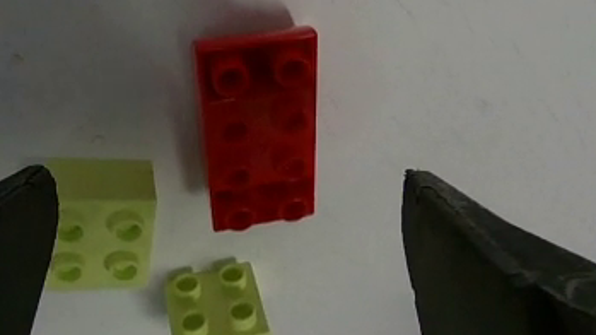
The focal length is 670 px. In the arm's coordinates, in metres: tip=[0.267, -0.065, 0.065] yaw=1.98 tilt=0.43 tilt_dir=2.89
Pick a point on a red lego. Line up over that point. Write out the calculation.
Red lego: at (257, 81)
Spot straight below the gripper: (197, 110)
Offset right in the picture ~ 0.016 m
Offset up in the picture ~ 0.007 m
Picture right, in the arm's axes = (cos(yaw), sin(yaw)) = (cos(1.98), sin(1.98)) = (-0.398, 0.917)
Picture up, in the arm's axes = (-sin(yaw), cos(yaw)) = (-0.917, -0.398)
Move = offset right * picture right + offset up * picture up = 0.016 * (-0.398, 0.917) + 0.007 * (-0.917, -0.398) = (-0.013, 0.012) m
New position = tip + move = (0.267, -0.065) + (-0.013, 0.012) = (0.254, -0.053) m
Length of the move = sqrt((-0.013)**2 + 0.012**2) = 0.018 m
Lined up to begin with (within 0.02 m)? 0.018 < 0.02, so yes
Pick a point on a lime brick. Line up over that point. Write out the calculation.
Lime brick: at (219, 325)
Spot straight below the gripper: (197, 110)
Offset right in the picture ~ 0.003 m
Offset up in the picture ~ -0.081 m
Picture right, in the arm's axes = (cos(yaw), sin(yaw)) = (cos(1.98), sin(1.98)) = (-0.398, 0.917)
Picture up, in the arm's axes = (-sin(yaw), cos(yaw)) = (-0.917, -0.398)
Move = offset right * picture right + offset up * picture up = 0.003 * (-0.398, 0.917) + (-0.081) * (-0.917, -0.398) = (0.073, 0.035) m
New position = tip + move = (0.267, -0.065) + (0.073, 0.035) = (0.340, -0.030) m
Length of the move = sqrt(0.073**2 + 0.035**2) = 0.081 m
Lined up to begin with (within 0.02 m)? 0.081 >= 0.02, so no
